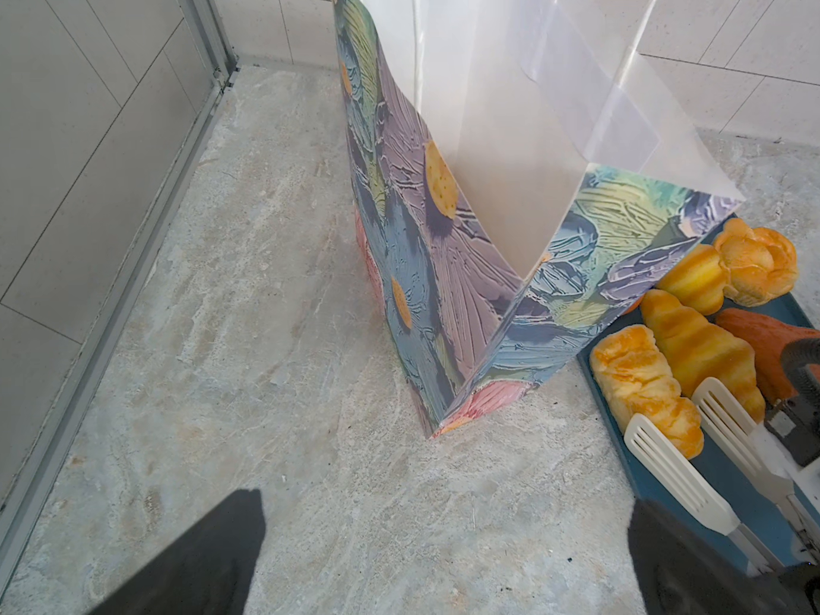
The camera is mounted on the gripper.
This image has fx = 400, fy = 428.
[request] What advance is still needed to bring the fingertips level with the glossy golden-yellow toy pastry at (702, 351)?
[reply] 233mm
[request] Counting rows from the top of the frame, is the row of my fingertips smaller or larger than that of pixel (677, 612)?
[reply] Smaller
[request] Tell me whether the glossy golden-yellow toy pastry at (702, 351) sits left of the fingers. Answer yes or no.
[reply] No
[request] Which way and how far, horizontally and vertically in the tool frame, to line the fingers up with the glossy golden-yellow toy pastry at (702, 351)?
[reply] Right by 237mm; down by 128mm
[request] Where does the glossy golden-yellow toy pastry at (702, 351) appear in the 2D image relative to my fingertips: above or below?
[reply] Above
